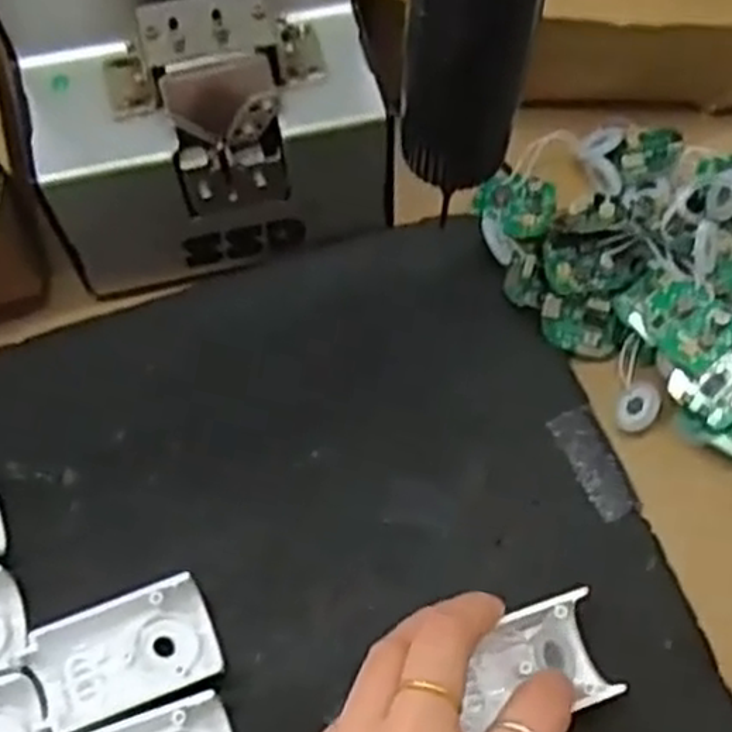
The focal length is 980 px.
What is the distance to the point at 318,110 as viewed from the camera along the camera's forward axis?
0.359 metres

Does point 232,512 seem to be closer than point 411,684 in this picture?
No

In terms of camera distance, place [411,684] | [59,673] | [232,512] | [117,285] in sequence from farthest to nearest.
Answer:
[117,285]
[232,512]
[59,673]
[411,684]

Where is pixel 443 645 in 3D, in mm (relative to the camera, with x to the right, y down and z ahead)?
(22, 77, 264)

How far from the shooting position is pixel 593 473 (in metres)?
0.360

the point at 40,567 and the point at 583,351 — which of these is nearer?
the point at 40,567

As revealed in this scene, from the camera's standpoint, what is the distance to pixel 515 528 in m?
0.350

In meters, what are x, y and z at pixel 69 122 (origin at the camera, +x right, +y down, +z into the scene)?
(-0.101, -0.083, 0.351)

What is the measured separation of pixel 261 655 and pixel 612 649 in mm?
121

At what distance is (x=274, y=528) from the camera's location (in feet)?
1.153

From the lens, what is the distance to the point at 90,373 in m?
0.383

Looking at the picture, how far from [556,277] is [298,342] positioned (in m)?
0.105

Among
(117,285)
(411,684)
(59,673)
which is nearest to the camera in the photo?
(411,684)

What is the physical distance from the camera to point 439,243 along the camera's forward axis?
401mm

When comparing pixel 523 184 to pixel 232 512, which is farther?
pixel 523 184

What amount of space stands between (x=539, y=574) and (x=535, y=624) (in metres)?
0.032

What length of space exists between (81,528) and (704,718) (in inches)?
8.90

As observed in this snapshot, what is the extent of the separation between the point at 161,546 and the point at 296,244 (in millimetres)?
133

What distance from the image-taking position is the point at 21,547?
1.140 ft

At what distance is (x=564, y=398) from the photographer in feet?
1.220

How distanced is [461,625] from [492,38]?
158 millimetres

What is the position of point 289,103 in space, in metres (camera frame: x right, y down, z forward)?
(-0.026, -0.092, 0.352)

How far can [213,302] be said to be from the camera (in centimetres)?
39.6
